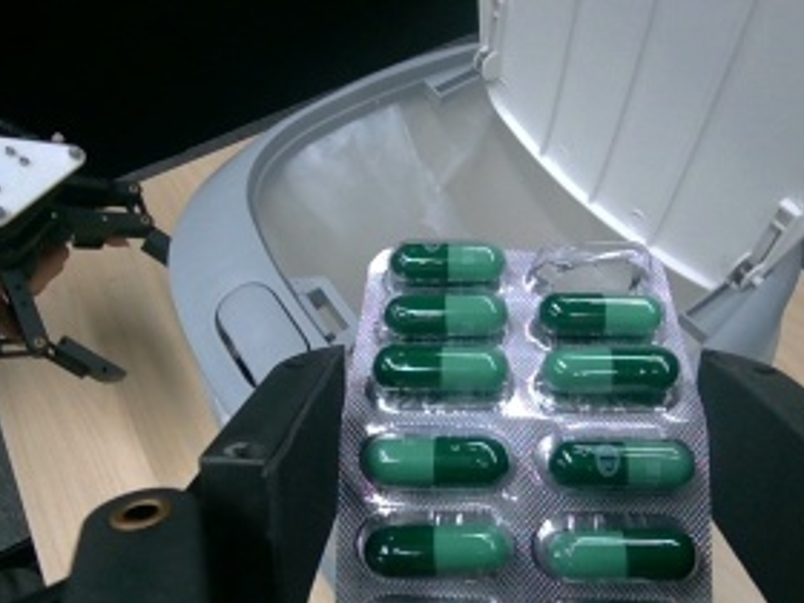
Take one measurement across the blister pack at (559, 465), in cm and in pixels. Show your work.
True size ≈ 4.9 cm
Edges: (343, 465), (707, 465)
Size in the image = 707 − 343 = 364 px
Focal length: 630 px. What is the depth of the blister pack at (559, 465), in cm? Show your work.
Depth = focal length × true size / size in the image = 630 × 4.9 / 364 = 8.5 cm
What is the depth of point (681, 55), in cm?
19.5
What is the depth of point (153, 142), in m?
1.384
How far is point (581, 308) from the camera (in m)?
0.093
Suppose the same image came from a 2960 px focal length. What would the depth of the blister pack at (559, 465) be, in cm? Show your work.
Depth = focal length × true size / size in the image = 2960 × 4.9 / 364 = 39.8 cm
